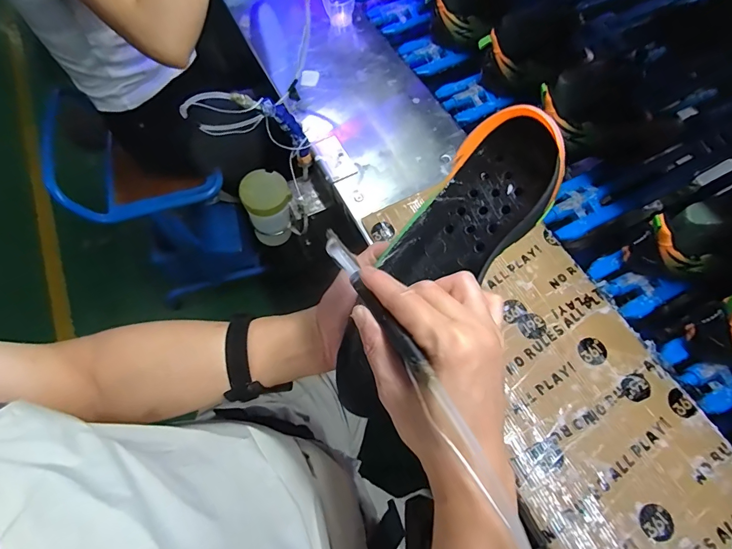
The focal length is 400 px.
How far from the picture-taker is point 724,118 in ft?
2.29

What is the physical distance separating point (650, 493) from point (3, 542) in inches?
21.83

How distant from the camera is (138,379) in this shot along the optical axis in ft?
1.18

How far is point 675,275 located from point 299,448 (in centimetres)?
58.2

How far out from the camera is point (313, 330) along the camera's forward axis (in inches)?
14.55

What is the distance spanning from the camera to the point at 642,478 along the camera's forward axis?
0.44m

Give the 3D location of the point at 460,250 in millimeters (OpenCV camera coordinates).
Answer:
(79, -20, 329)

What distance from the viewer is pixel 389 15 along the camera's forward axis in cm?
86.6

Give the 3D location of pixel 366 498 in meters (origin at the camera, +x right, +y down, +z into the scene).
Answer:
(0.000, 0.240, 0.425)

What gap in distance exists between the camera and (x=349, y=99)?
28.67 inches

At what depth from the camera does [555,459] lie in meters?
0.45

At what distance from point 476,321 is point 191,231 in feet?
3.79

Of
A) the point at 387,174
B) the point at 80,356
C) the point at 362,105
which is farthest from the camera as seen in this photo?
the point at 362,105

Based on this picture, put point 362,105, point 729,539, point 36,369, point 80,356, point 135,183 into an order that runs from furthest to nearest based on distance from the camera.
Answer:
point 135,183
point 362,105
point 729,539
point 80,356
point 36,369

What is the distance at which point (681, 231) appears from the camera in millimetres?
485

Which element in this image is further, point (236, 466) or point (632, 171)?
point (632, 171)

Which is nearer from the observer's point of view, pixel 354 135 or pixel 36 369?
pixel 36 369

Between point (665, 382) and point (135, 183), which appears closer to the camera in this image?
point (665, 382)

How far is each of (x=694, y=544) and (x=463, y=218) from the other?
43.3 cm

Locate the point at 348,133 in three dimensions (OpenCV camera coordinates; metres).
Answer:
(-0.031, -0.244, 0.687)

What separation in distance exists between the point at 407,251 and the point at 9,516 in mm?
294

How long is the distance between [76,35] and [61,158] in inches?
44.50

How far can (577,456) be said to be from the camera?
45.4 centimetres
